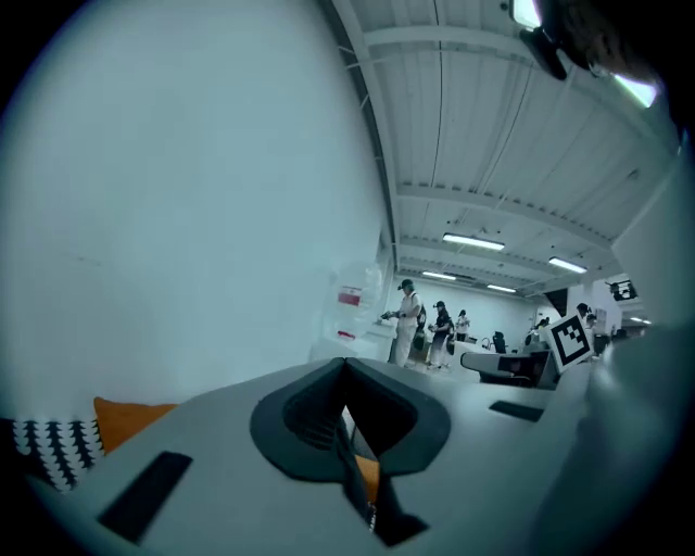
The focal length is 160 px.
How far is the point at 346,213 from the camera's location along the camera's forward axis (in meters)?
1.222

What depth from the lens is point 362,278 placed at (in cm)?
97.9

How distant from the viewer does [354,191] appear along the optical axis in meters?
1.292

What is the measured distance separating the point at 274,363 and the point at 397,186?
8.607 ft

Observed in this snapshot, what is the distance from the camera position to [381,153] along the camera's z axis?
1644 millimetres

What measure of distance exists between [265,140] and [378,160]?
1826 mm

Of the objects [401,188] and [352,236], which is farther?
[401,188]

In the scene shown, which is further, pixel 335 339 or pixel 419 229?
pixel 419 229

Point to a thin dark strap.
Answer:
(355, 483)

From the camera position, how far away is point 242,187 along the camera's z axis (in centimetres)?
43.6

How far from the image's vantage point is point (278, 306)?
700 millimetres

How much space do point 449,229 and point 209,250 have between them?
12.402 feet

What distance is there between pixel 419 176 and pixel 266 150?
2.202 metres

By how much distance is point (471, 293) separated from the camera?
515.1 centimetres

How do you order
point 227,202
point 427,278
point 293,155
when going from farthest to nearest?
point 427,278 > point 293,155 > point 227,202

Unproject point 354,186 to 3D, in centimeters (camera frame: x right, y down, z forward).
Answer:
(8.6, -77.4, 127.2)

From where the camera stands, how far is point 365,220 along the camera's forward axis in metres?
1.711

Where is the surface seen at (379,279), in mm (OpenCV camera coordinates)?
(223, 9, 1026)
